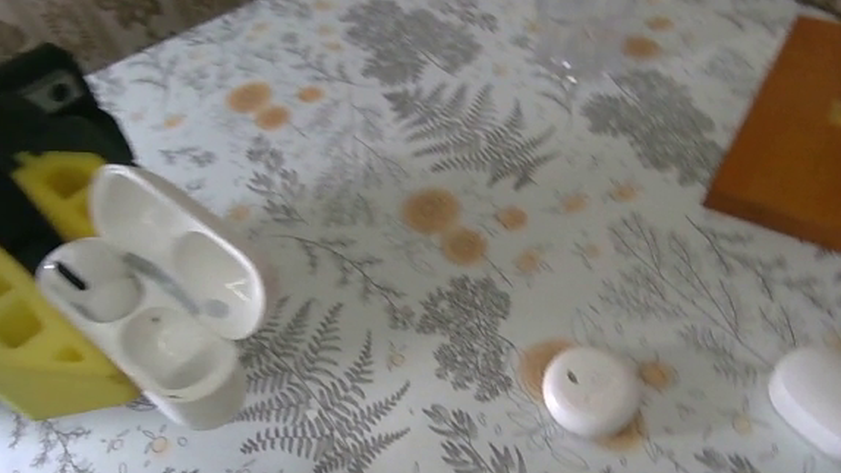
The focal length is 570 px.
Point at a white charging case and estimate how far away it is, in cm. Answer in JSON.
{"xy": [210, 289], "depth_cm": 13.4}
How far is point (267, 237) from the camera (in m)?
0.402
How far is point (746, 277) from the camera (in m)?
0.343
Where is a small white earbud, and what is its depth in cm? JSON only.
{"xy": [84, 273], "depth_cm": 13.3}
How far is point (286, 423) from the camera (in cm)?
32.3
